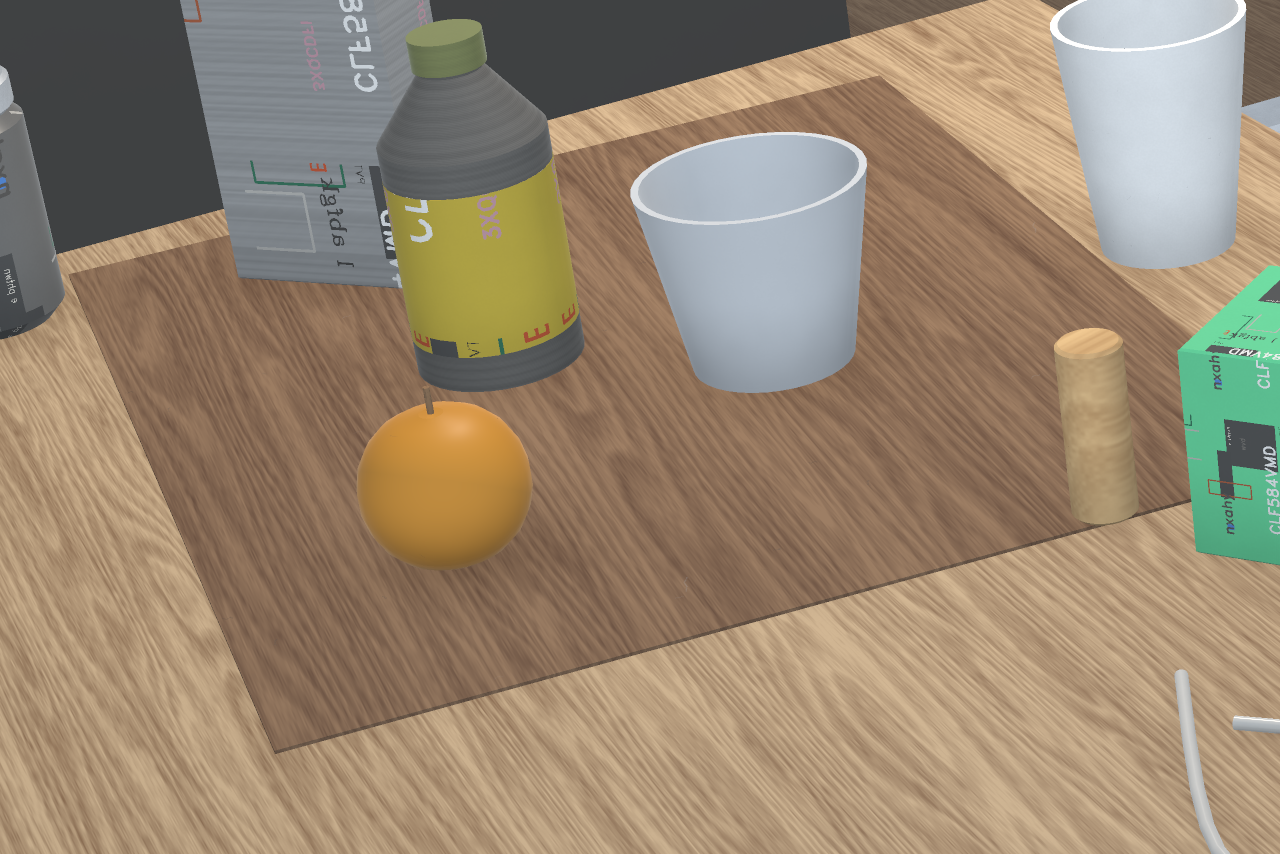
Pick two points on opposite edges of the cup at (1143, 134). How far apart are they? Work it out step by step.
True size ≈ 6.4 cm
Edges: (1075, 134), (1239, 134)
Apparent size = 1239 − 1075 = 164 px
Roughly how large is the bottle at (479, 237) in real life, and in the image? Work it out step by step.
True size ≈ 14.6 cm
Edges: (441, 21), (507, 388)
Apparent size = √((507 − 441)² + (388 − 21)²) = 373 px
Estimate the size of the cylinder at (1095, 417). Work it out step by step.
True size ≈ 6.9 cm
Edges: (1086, 328), (1106, 524)
Apparent size = √((1106 − 1086)² + (524 − 328)²) = 197 px
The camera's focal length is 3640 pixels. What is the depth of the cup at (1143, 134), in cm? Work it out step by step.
Depth = focal length × true size / apparent size = 3640 × 6.4 / 164 = 142.0 cm
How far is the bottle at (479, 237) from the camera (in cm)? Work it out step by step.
Depth = focal length × true size / apparent size = 3640 × 14.6 / 373 = 142.5 cm
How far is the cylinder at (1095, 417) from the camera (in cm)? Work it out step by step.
Depth = focal length × true size / apparent size = 3640 × 6.9 / 197 = 127.5 cm
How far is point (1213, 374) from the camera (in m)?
1.195
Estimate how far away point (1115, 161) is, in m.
1.432
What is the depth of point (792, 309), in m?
1.377
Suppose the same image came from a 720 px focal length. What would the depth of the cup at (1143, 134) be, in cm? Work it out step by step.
Depth = focal length × true size / apparent size = 720 × 6.4 / 164 = 28.1 cm
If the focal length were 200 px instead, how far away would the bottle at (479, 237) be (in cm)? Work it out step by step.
Depth = focal length × true size / apparent size = 200 × 14.6 / 373 = 7.8 cm
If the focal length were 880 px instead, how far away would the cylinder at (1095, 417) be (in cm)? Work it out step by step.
Depth = focal length × true size / apparent size = 880 × 6.9 / 197 = 30.8 cm
